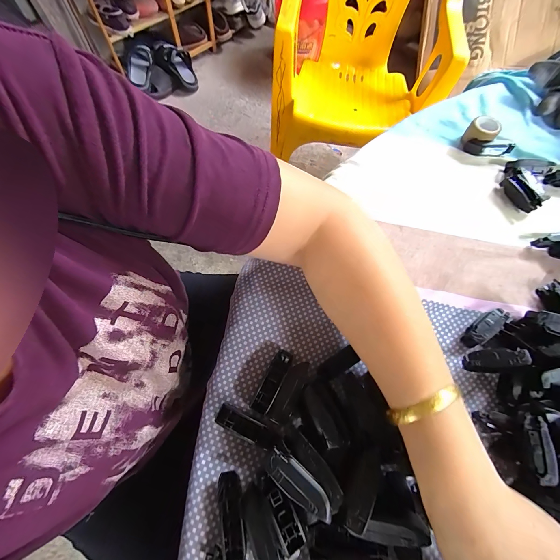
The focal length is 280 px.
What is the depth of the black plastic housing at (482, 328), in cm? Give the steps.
Opposite edges: (464, 346), (503, 310)
True span ≈ 5.2 cm
Span in the image = √((503 - 464)² + (346 - 310)²) = 53 px
Depth = focal length · true span / span in the image = 280 · 5.2 / 53 = 27.5 cm
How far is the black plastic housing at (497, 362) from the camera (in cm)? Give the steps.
Opposite edges: (462, 360), (532, 360)
True span ≈ 6.3 cm
Span in the image = 532 - 462 = 70 px
Depth = focal length · true span / span in the image = 280 · 6.3 / 70 = 25.2 cm
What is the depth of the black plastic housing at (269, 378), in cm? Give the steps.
Opposite edges: (287, 352), (257, 412)
True span ≈ 6.1 cm
Span in the image = √((287 - 257)² + (412 - 352)²) = 67 px
Depth = focal length · true span / span in the image = 280 · 6.1 / 67 = 25.5 cm
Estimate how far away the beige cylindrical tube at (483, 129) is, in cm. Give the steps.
Opposite edges: (464, 131), (501, 129)
True span ≈ 4.6 cm
Span in the image = √((501 - 464)² + (131 - 129)²) = 37 px
Depth = focal length · true span / span in the image = 280 · 4.6 / 37 = 34.8 cm
